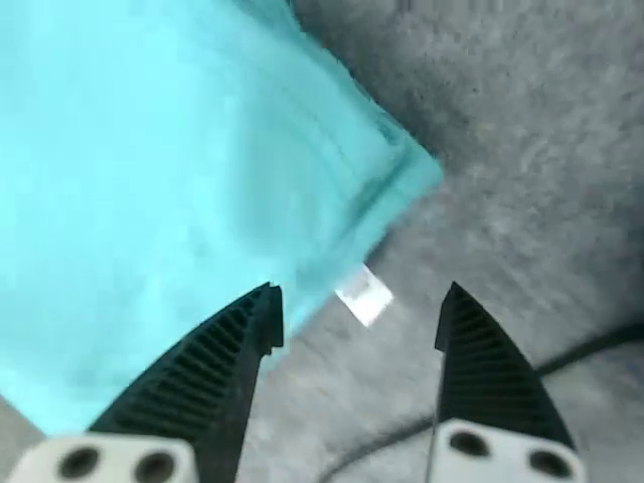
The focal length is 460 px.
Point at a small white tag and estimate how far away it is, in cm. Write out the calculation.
Location: (363, 294)
Edge pixels: (349, 280), (380, 311)
Size in pixels = sqrt((380 - 349)^2 + (311 - 280)^2) = 44 px
True size ≈ 1.5 cm
Depth = focal length * true size / size in pixels = 460 * 1.5 / 44 = 15.7 cm
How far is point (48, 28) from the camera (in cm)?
14.3
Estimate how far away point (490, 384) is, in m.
0.087
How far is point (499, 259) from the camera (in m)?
0.136
